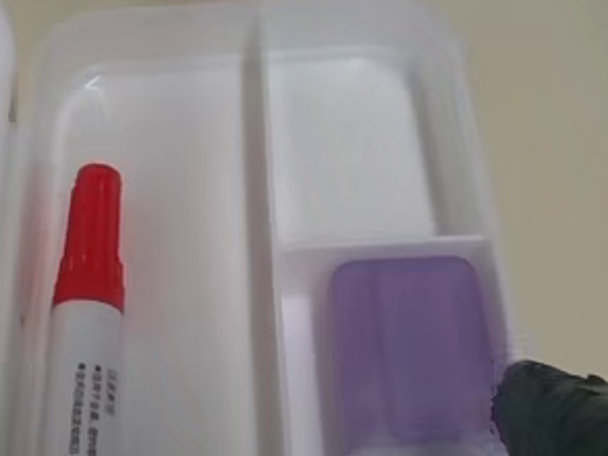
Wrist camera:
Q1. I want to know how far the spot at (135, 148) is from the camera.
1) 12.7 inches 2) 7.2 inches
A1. 2

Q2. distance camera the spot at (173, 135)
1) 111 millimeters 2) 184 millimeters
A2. 2

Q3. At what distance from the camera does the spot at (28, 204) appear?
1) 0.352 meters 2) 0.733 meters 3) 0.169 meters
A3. 3

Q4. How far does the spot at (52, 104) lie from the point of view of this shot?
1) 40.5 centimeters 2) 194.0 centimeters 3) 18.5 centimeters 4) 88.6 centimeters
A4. 3

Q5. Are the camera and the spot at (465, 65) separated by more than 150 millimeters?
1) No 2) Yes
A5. 2

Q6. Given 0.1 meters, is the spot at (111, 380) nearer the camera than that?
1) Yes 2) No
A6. 2

